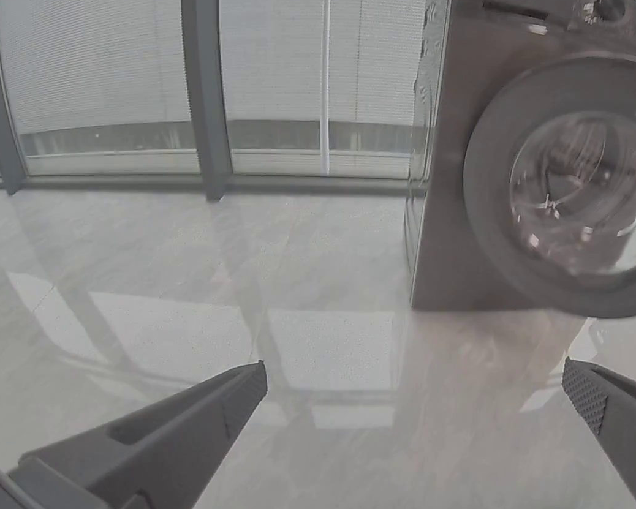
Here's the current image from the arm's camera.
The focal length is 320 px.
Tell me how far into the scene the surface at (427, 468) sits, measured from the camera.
53.2cm
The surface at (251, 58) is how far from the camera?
115.8cm
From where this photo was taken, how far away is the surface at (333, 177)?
142.9cm
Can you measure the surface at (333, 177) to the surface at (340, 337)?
83.6cm
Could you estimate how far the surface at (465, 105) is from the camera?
47.2cm
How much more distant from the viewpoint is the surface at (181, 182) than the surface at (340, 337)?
69.8cm
